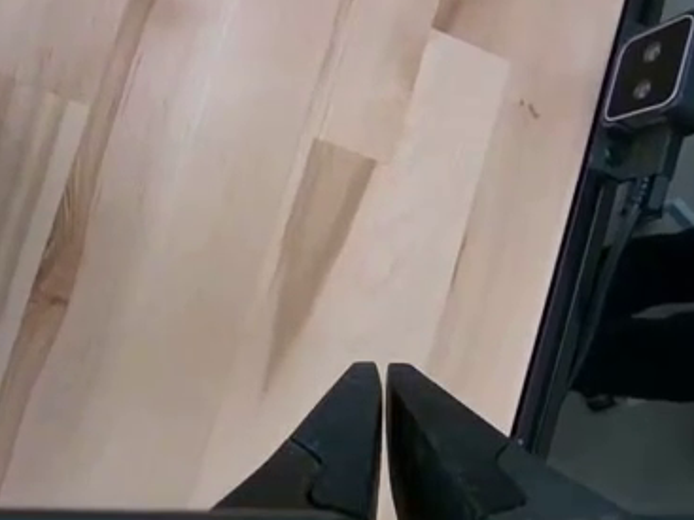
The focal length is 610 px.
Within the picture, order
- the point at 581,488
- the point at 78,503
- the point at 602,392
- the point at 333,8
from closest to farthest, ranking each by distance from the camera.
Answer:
the point at 581,488
the point at 78,503
the point at 333,8
the point at 602,392

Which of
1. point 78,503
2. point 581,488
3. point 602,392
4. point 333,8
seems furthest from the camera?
point 602,392

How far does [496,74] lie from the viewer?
0.30 metres

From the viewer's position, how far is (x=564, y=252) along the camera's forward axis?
308 mm

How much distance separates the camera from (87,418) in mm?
253

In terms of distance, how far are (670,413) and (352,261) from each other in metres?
1.27

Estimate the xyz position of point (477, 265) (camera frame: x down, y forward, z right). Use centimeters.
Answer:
(0.3, 29.7, 6.3)

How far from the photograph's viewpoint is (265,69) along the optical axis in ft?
0.91

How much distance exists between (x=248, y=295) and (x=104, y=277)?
61 millimetres

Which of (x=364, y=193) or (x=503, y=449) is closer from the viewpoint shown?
(x=503, y=449)

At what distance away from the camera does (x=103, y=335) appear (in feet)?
0.84

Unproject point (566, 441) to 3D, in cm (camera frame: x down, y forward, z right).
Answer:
(37.0, 123.8, 44.5)

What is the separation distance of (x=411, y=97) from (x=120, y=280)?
6.17 inches

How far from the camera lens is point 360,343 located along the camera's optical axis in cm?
28.2

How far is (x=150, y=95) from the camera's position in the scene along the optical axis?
0.869 ft

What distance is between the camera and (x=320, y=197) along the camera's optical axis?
28.1 centimetres

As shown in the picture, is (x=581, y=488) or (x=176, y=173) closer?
(x=581, y=488)

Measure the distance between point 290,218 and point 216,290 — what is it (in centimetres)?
4.6

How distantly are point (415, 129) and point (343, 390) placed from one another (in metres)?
0.22

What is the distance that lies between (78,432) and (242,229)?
0.362 ft

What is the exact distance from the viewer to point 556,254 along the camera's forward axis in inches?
12.10

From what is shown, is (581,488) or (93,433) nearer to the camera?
(581,488)

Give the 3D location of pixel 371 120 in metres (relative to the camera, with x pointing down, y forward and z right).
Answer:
(-0.065, 0.288, 0.011)
